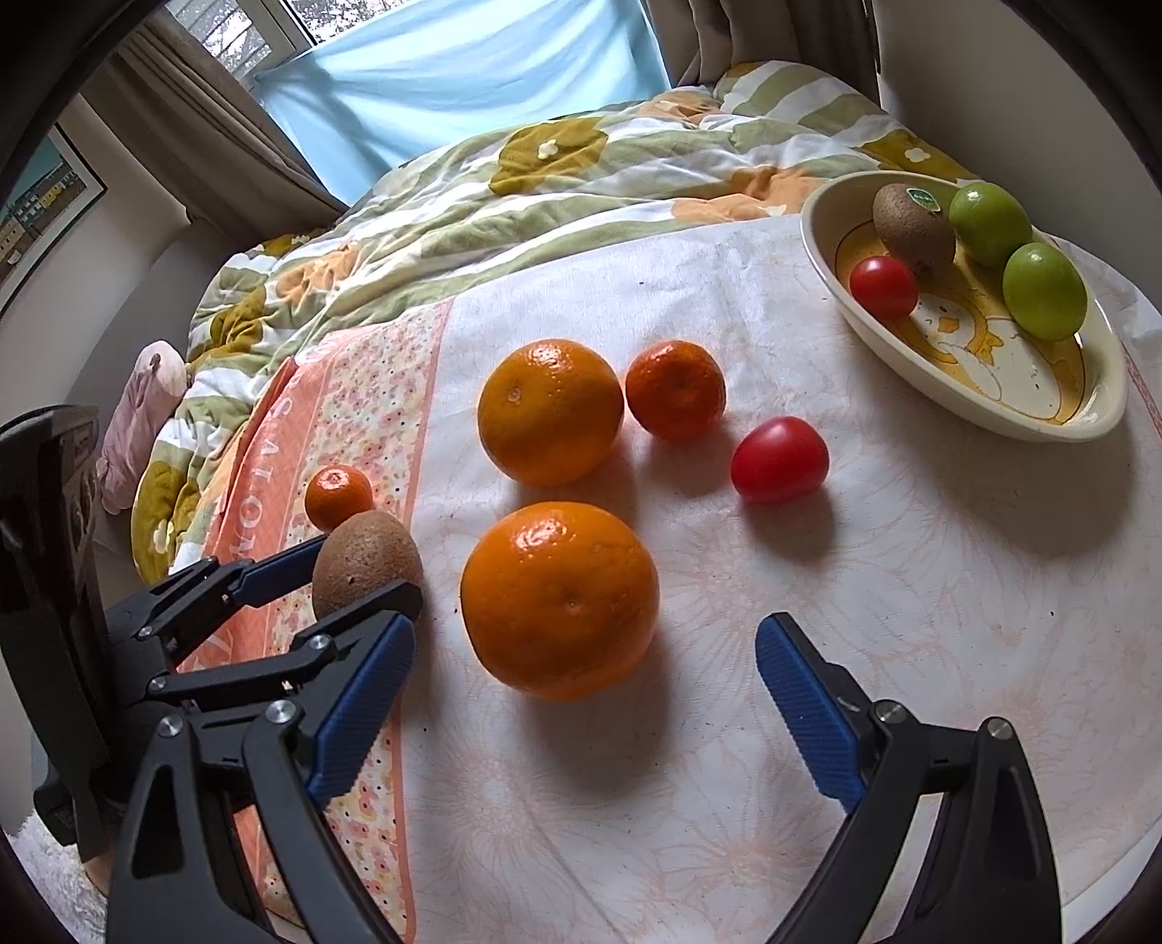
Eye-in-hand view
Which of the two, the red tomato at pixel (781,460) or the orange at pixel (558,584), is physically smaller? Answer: The red tomato.
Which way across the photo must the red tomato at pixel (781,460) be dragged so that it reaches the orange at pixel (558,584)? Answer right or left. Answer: Left.
